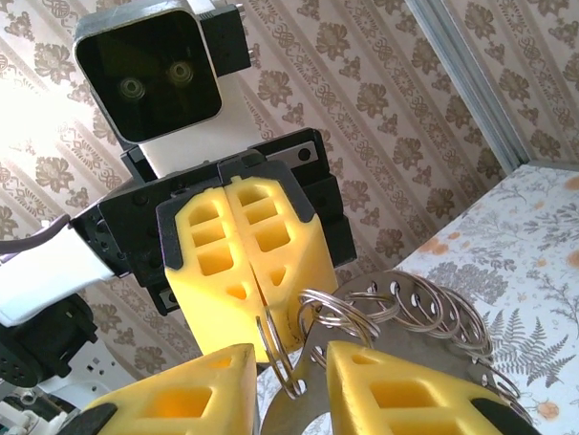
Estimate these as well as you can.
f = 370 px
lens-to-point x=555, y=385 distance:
40 centimetres
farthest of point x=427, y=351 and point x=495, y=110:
point x=495, y=110
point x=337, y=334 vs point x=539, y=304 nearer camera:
point x=337, y=334
